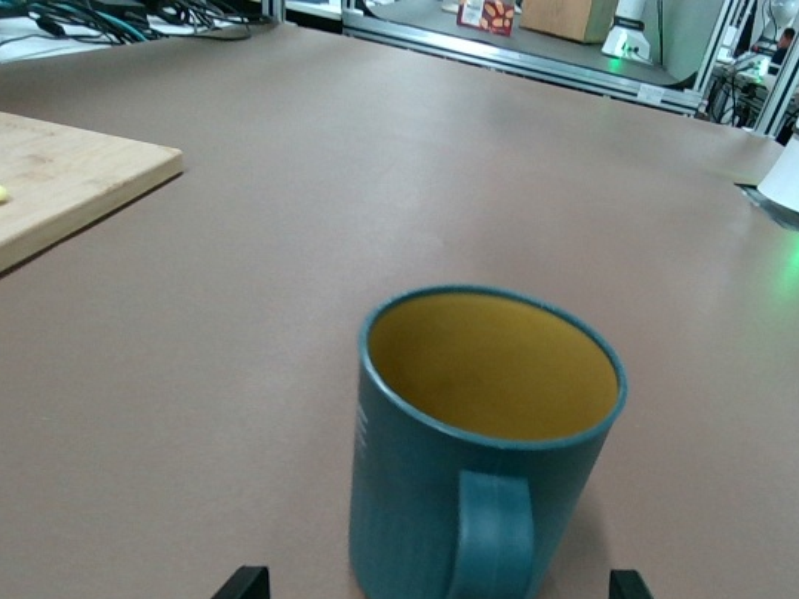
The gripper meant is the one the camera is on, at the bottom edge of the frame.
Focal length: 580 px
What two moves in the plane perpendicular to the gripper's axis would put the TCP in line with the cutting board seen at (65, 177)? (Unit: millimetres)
To center the cutting board seen at (65, 177) on the tool axis, the gripper moves 274 millimetres left and 169 millimetres up.

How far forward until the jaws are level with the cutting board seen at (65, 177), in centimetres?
Roughly 24.4 centimetres.

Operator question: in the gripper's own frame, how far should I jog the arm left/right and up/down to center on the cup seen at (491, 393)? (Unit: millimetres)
To center the cup seen at (491, 393) on the tool axis, the gripper moves 15 millimetres right and 46 millimetres up.

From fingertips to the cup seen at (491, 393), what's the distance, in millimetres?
It measures 73 millimetres.

